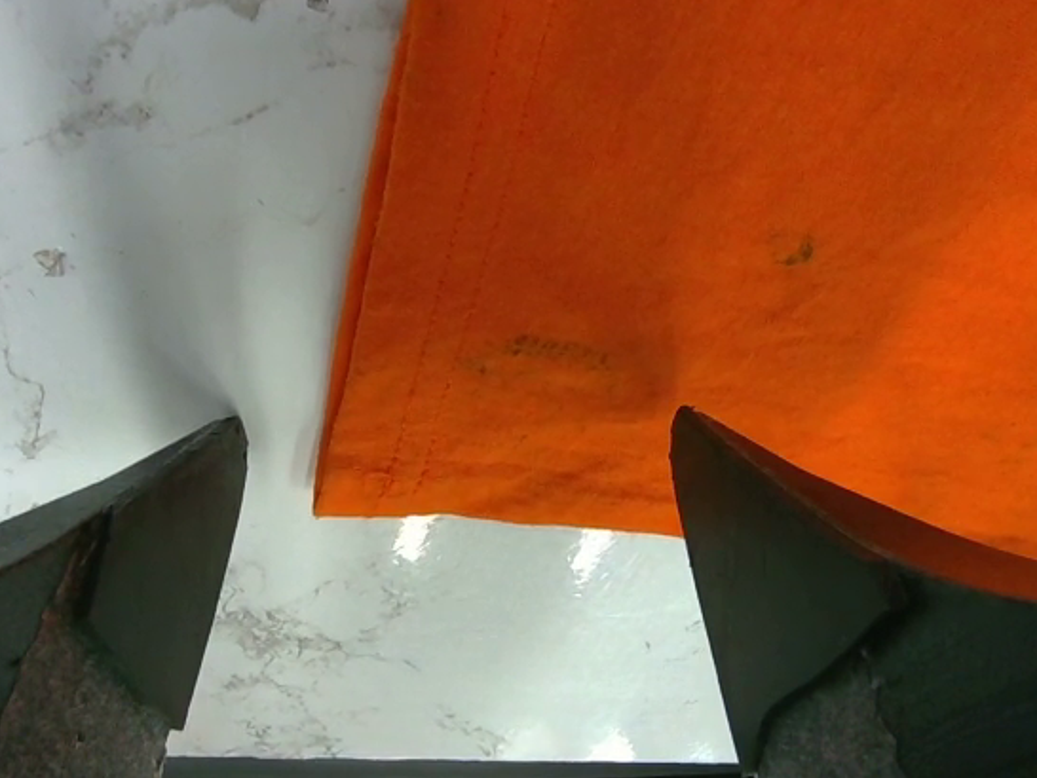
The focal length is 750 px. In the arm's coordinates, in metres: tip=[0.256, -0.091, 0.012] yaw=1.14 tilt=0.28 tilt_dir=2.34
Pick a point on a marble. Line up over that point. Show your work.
Marble: at (116, 82)
Where the gripper would land: (452, 419)
Error right in the picture ≈ -0.048 m
Error up in the picture ≈ 0.070 m
Picture right, in the arm's axes = (cos(yaw), sin(yaw)) = (cos(1.14), sin(1.14)) = (0.418, 0.909)
Picture up, in the arm's axes = (-sin(yaw), cos(yaw)) = (-0.909, 0.418)
Move = error right · picture right + error up · picture up = -0.048 · (0.418, 0.909) + 0.070 · (-0.909, 0.418) = (-0.084, -0.014) m
New position = tip + move = (0.256, -0.091) + (-0.084, -0.014) = (0.172, -0.105) m
Length of the move = √((-0.084)² + (-0.014)²) = 0.085 m
Already lined up (within 0.02 m)? 0.085 ≥ 0.02, so no
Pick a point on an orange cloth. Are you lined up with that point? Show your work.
Orange cloth: at (720, 139)
Where the gripper would land: (452, 419)
Error right in the picture ≈ 0.045 m
Error up in the picture ≈ 0.058 m
Picture right, in the arm's axes = (cos(yaw), sin(yaw)) = (cos(1.14), sin(1.14)) = (0.418, 0.909)
Picture up, in the arm's axes = (-sin(yaw), cos(yaw)) = (-0.909, 0.418)
Move = error right · picture right + error up · picture up = 0.045 · (0.418, 0.909) + 0.058 · (-0.909, 0.418) = (-0.034, 0.065) m
New position = tip + move = (0.256, -0.091) + (-0.034, 0.065) = (0.222, -0.026) m
Length of the move = √((-0.034)² + 0.065²) = 0.073 m
Lined up (within 0.02 m)? 0.073 ≥ 0.02, so no
